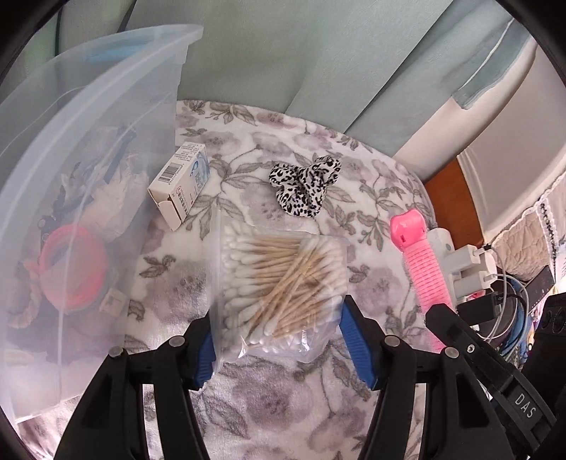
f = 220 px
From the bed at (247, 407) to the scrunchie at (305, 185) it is 222 millimetres.
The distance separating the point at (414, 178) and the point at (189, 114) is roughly 450 millimetres.
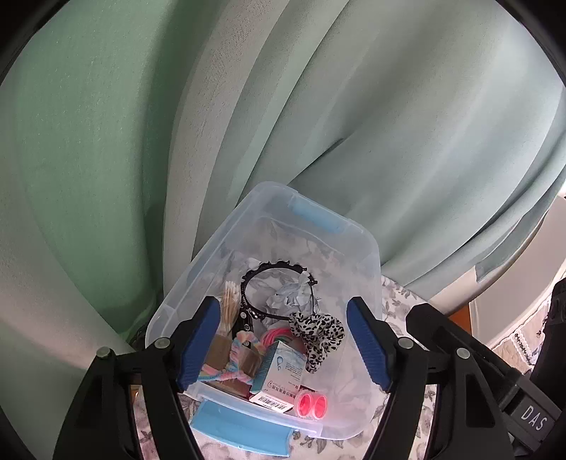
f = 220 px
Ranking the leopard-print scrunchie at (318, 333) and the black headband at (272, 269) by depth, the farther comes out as the black headband.
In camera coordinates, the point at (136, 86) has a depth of 120 millimetres.
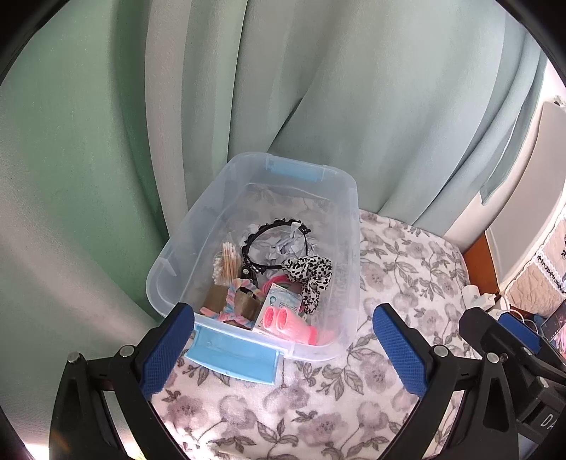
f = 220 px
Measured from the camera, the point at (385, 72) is 240 millimetres away.
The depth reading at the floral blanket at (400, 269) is 432 millimetres.
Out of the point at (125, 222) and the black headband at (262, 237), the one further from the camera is the black headband at (262, 237).
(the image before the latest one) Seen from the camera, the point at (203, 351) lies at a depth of 85 millimetres.
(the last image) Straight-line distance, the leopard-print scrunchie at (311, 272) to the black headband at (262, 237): 193 millimetres.
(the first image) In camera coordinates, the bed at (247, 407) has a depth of 146 millimetres.
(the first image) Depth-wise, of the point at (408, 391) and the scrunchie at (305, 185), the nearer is the point at (408, 391).
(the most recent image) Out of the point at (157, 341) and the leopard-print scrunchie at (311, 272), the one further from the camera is the leopard-print scrunchie at (311, 272).
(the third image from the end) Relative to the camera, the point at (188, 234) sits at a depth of 199 millimetres.
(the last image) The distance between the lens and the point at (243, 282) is 280 millimetres.
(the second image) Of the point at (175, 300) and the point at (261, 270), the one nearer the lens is the point at (175, 300).
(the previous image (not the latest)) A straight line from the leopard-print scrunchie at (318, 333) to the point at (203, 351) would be 198 millimetres long.
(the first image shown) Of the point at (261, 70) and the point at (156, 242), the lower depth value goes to the point at (156, 242).
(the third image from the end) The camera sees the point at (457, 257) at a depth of 237 millimetres.
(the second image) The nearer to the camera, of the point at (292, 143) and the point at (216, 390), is the point at (216, 390).
